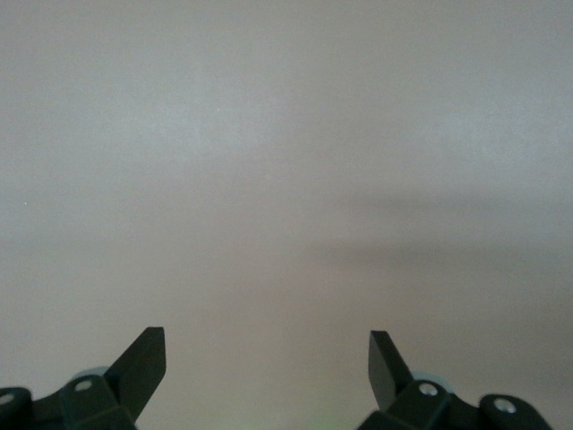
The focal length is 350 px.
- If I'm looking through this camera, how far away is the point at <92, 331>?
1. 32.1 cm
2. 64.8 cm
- 2
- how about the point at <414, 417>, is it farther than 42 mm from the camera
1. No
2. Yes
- 2
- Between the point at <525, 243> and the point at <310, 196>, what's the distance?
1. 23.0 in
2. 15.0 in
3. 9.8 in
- 2
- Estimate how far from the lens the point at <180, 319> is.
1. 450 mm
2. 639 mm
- 2
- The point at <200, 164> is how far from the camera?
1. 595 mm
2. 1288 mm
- 1
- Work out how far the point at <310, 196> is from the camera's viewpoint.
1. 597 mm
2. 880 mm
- 1
